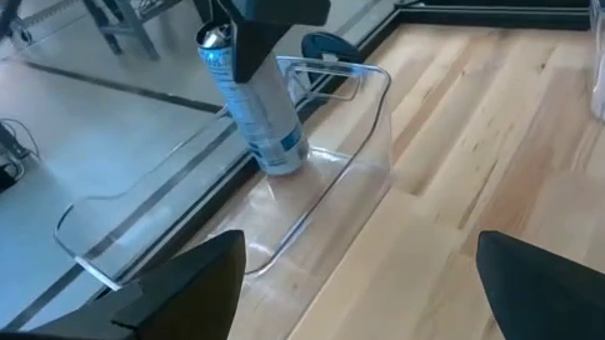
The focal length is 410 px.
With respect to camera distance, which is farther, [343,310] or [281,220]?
[281,220]

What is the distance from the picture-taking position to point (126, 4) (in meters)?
3.227

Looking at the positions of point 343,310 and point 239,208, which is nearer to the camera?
point 343,310

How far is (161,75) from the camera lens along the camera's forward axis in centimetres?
309.4

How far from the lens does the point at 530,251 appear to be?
3.37 inches

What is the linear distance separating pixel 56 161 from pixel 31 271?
904 mm

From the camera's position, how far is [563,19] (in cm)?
49.9

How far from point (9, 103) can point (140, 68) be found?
45.30 inches

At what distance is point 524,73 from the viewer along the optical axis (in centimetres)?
45.7

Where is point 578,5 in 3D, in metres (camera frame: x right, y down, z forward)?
(0.368, -0.220, 0.517)

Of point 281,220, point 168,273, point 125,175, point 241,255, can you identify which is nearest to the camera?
point 168,273

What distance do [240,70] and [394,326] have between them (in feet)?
0.754

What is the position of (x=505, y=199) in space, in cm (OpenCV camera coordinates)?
(17.4, 2.5, 33.5)

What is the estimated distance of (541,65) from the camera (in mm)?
458

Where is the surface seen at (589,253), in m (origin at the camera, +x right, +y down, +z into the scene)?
(0.209, 0.061, 0.278)

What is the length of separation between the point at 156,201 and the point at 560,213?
0.396 meters

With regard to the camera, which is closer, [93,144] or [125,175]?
[125,175]

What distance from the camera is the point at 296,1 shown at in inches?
9.51

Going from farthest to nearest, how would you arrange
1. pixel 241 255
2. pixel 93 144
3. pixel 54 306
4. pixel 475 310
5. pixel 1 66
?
1. pixel 1 66
2. pixel 93 144
3. pixel 54 306
4. pixel 475 310
5. pixel 241 255

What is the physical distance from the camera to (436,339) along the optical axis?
0.267 metres

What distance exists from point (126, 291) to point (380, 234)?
0.964ft

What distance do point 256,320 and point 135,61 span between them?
354.2 centimetres

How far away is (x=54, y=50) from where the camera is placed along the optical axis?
4135 mm
